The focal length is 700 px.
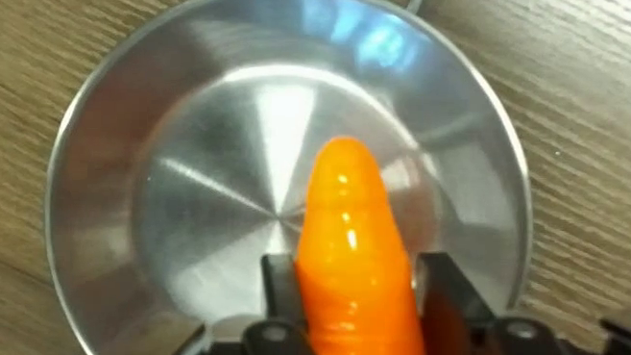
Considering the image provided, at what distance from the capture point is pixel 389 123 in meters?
0.220

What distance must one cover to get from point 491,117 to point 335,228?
61 millimetres

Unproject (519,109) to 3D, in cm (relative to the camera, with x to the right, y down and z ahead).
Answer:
(6.1, -2.0, 22.5)

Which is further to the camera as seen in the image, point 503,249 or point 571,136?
point 571,136

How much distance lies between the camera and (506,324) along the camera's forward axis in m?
0.130

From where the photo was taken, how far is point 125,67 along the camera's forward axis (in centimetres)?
20.0

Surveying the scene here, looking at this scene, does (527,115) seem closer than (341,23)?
No

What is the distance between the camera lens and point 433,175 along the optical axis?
0.717 feet

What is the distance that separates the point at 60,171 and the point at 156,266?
0.151 feet

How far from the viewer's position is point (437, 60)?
199 mm

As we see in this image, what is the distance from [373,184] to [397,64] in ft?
0.159

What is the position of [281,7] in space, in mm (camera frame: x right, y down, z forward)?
(-10, -47, 201)

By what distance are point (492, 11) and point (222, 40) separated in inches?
3.23

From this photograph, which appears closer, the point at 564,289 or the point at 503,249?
the point at 503,249

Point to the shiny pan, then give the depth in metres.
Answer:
(210, 207), 0.223 metres

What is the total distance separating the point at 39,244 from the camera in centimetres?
23.0

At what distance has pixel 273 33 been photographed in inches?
8.17

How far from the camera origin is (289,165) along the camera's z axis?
0.722 feet
